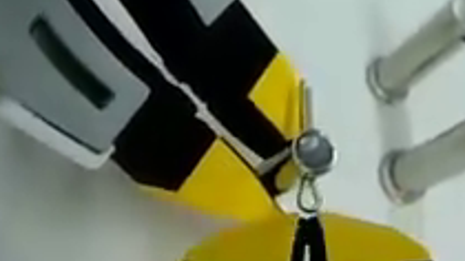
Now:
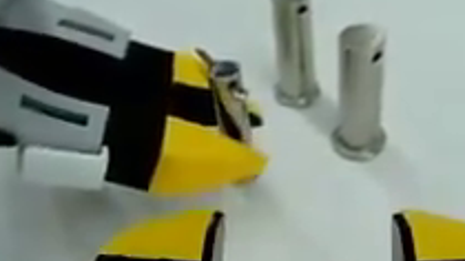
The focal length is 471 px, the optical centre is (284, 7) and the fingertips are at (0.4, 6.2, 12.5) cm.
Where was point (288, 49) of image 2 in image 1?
[420, 46]
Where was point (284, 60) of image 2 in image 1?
[407, 50]
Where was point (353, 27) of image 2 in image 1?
out of view
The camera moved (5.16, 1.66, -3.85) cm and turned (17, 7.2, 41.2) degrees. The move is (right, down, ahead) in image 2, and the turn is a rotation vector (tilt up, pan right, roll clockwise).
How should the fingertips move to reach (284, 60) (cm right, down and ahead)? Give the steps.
Same point in image 1: (407, 50)
Lens distortion: small
With the camera's turn undone = (407, 50) rotated by (-17, -7.2, -41.2) degrees = (401, 108)
Shift in x = 401 - 284 = 117 px
Pixels from centre = 401 - 284 = 117 px
Depth = (focal length × move right - pixels from centre × move ahead) / shift = (471 × 5.16 - 117 × (-3.85)) / 117 = (2430.36 - (-450.45)) / 117 = 2880.81 / 117 = 24.6 cm
Right of the camera = (x - centre x) × depth / focal length = (284 - 284) × 24.6 / 471 = 0.0 cm
Down from the camera = (y - centre y) × depth / focal length = (60 - 7) × 24.6 / 471 = 2.8 cm
Offset = (right, down, depth) - fingertips = (0.0, 2.8, 24.6) - (0.4, 6.2, 12.5) = (-0.4, -3.4, 12.1) cm
Between the fingers? no
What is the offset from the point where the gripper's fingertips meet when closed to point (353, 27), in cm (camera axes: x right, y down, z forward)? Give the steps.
Same point in image 1: out of view, so can't triangulate
Depth by eye ≈ 19.3 cm
Right of the camera = (x - centre x) × depth / focal length = (353 - 284) × 19.3 / 471 = 2.8 cm
Down from the camera = (y - centre y) × depth / focal length = (27 - 7) × 19.3 / 471 = 0.8 cm
Offset = (right, down, depth) - fingertips = (2.8, 0.8, 19.3) - (0.4, 6.2, 12.5) = (2.4, -5.4, 6.8) cm
Between the fingers? no
